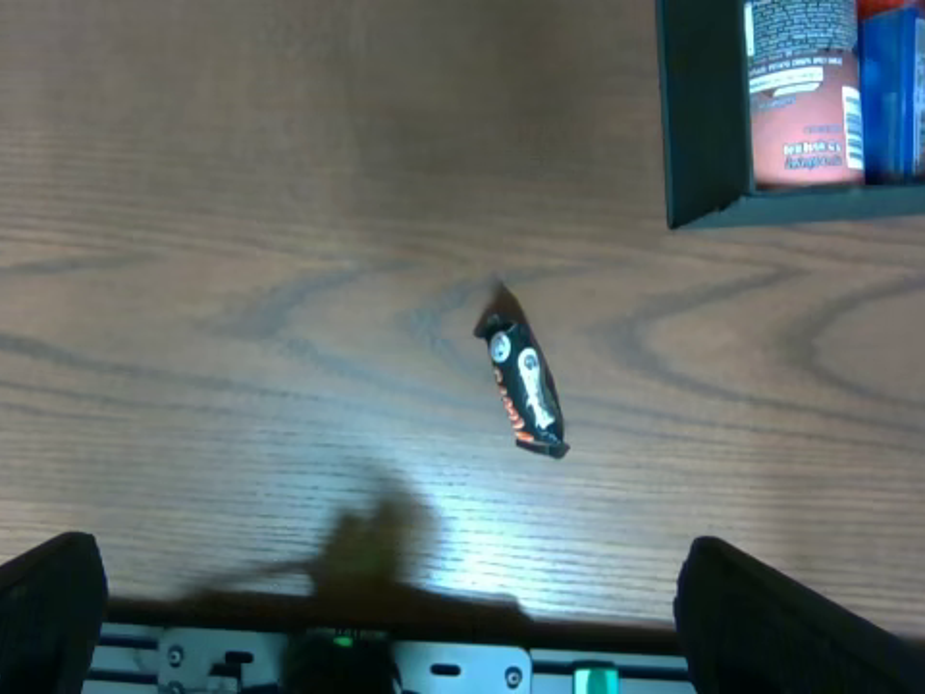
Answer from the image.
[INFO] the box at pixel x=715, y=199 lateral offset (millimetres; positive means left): -154
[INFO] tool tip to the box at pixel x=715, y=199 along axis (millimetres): 219
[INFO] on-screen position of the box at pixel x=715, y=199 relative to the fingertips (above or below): above
